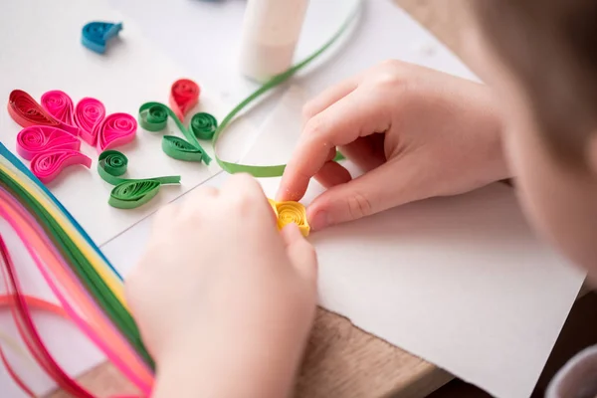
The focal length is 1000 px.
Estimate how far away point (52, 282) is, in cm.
42.8
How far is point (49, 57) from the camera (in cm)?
50.5
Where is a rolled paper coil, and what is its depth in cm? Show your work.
Pixel: (44, 140)
Opposite edges: (17, 142), (78, 139)
Span in pixels = √((78 − 17)² + (142 − 139)²) = 61 px
Real span ≈ 2.8 cm
Distance from the camera = focal length × real span / span in pixels = 1000 × 2.8 / 61 = 45.9 cm
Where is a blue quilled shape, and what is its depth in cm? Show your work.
Pixel: (99, 35)
Opposite edges: (82, 43), (121, 24)
Span in pixels = √((121 − 82)² + (43 − 24)²) = 43 px
Real span ≈ 2.3 cm
Distance from the camera = focal length × real span / span in pixels = 1000 × 2.3 / 43 = 53.5 cm
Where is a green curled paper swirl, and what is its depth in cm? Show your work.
Pixel: (126, 185)
Opposite edges: (98, 166), (156, 194)
Span in pixels = √((156 − 98)² + (194 − 166)²) = 64 px
Real span ≈ 3.0 cm
Distance from the camera = focal length × real span / span in pixels = 1000 × 3.0 / 64 = 46.9 cm
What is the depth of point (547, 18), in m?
0.297
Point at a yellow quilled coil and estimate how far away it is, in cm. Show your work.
Pixel: (291, 215)
Opposite edges: (268, 199), (309, 228)
Span in pixels = √((309 − 268)² + (228 − 199)²) = 50 px
Real span ≈ 2.3 cm
Distance from the camera = focal length × real span / span in pixels = 1000 × 2.3 / 50 = 46.0 cm
